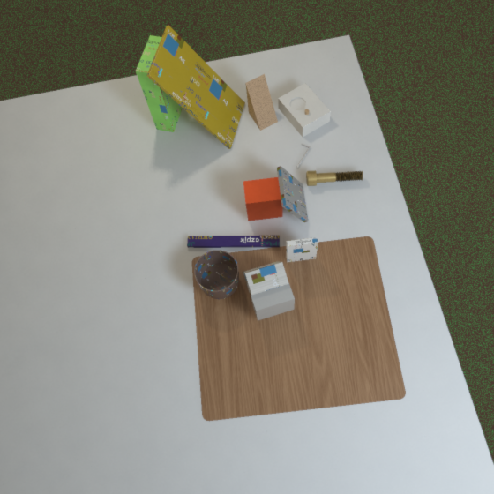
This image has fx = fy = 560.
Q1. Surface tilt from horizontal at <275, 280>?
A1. Approximately 24°.

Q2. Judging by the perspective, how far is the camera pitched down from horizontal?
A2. Approximately 66°.

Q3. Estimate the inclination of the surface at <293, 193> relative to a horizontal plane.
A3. Approximately 61°.

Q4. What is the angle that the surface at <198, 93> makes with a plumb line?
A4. Approximately 34°.

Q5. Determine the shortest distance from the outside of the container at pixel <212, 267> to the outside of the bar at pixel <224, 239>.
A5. Approximately 0.032 m.

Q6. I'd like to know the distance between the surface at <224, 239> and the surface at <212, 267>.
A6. Approximately 0.062 m.

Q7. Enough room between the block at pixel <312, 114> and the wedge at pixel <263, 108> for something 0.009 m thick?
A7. Yes.

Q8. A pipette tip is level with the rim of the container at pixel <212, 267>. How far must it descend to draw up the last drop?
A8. Approximately 0.054 m.

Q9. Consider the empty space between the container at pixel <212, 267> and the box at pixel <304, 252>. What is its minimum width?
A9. Approximately 0.094 m.

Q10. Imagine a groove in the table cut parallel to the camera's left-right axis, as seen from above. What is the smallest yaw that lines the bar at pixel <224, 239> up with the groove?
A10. Approximately 1°.

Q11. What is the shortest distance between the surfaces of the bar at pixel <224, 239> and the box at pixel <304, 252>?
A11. Approximately 0.025 m.

